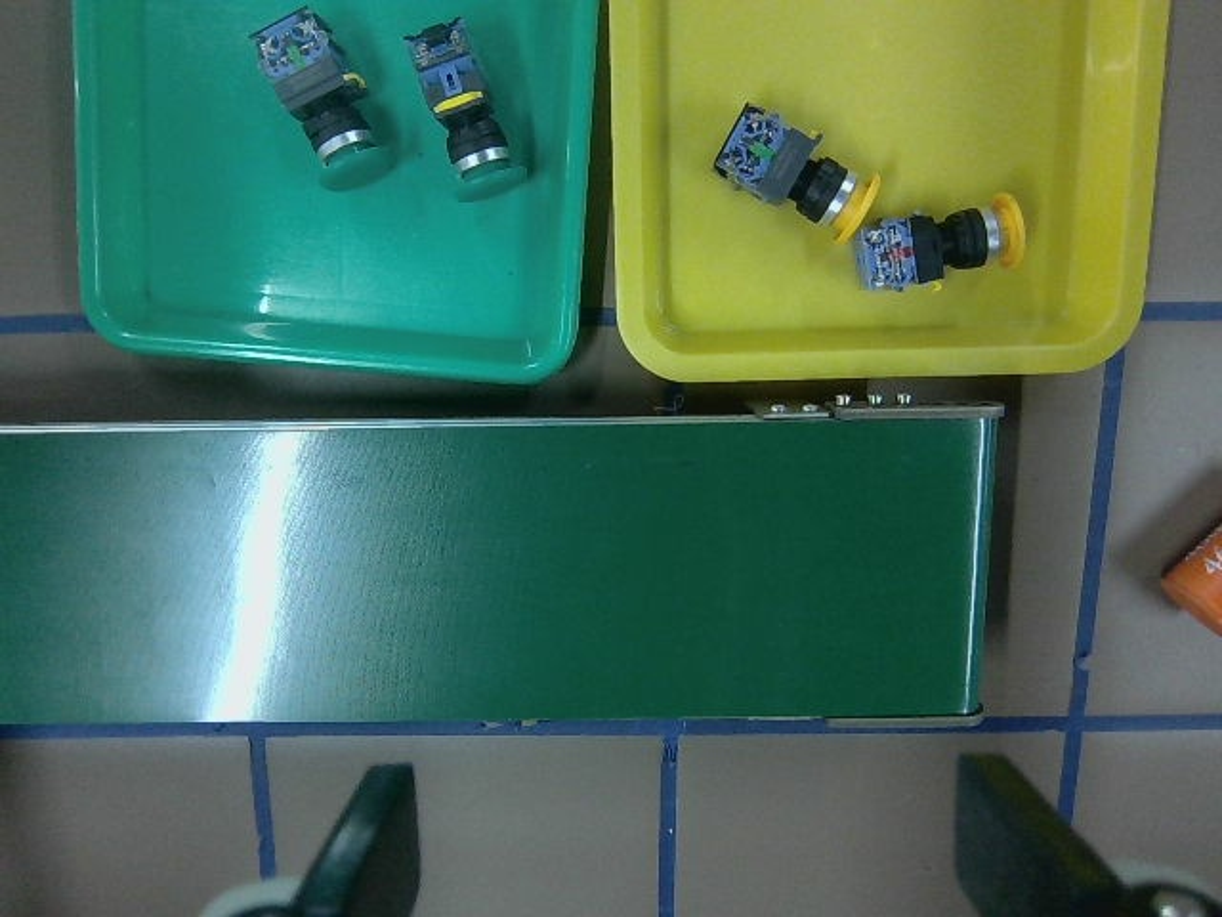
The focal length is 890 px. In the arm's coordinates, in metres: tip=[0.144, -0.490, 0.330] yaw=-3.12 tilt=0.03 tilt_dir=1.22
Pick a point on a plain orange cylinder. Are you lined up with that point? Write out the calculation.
Plain orange cylinder: at (1194, 581)
Spot straight below the gripper: (646, 504)
Offset right in the picture ≈ 0.301 m
Offset up in the picture ≈ -0.063 m
Picture right, in the arm's axes = (cos(yaw), sin(yaw)) = (cos(-3.12), sin(-3.12)) = (-1.000, -0.022)
Picture up, in the arm's axes = (-sin(yaw), cos(yaw)) = (0.022, -1.000)
Move = offset right · picture right + offset up · picture up = 0.301 · (-1.000, -0.022) + (-0.063) · (0.022, -1.000) = (-0.302, 0.056) m
Target = tip + move = (0.144, -0.490) + (-0.302, 0.056) = (-0.158, -0.434) m
Length of the move = √((-0.302)² + 0.056²) = 0.307 m
Lined up (within 0.02 m)? 0.307 ≥ 0.02, so no
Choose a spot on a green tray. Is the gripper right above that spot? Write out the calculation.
Green tray: at (218, 249)
Spot straight below the gripper: (646, 504)
Offset right in the picture ≈ -0.220 m
Offset up in the picture ≈ 0.131 m
Picture right, in the arm's axes = (cos(yaw), sin(yaw)) = (cos(-3.12), sin(-3.12)) = (-1.000, -0.022)
Picture up, in the arm's axes = (-sin(yaw), cos(yaw)) = (0.022, -1.000)
Move = offset right · picture right + offset up · picture up = -0.220 · (-1.000, -0.022) + 0.131 · (0.022, -1.000) = (0.223, -0.126) m
Target = tip + move = (0.144, -0.490) + (0.223, -0.126) = (0.367, -0.616) m
Length of the move = √(0.223² + (-0.126)²) = 0.256 m
Lined up (within 0.02 m)? 0.256 ≥ 0.02, so no
